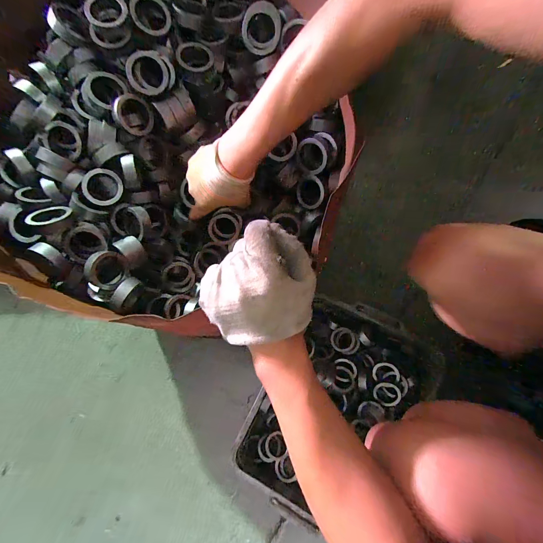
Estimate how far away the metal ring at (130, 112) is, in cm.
40.3
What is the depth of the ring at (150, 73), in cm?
38.9
